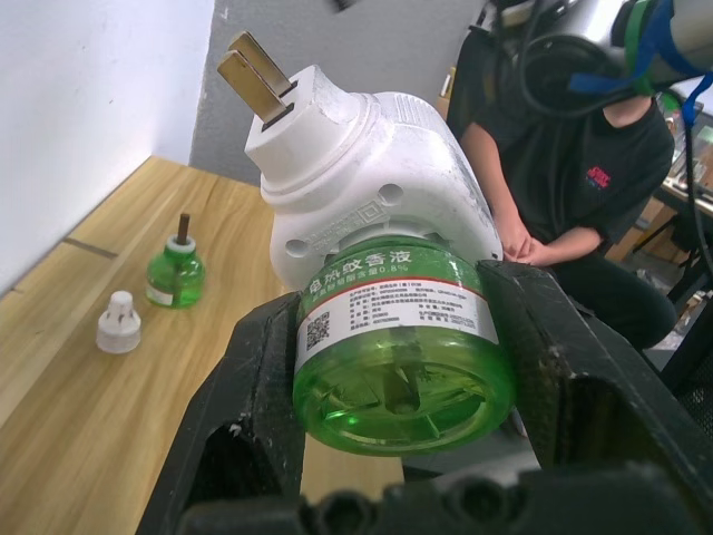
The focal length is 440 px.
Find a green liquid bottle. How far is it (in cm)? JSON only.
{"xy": [397, 358], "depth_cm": 7.1}
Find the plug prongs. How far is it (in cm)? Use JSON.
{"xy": [256, 76], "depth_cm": 10.0}
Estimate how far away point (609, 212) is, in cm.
98.1
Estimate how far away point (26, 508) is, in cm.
19.5
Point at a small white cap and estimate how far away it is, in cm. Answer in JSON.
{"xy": [117, 322], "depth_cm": 26.9}
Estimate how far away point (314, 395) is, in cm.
7.6
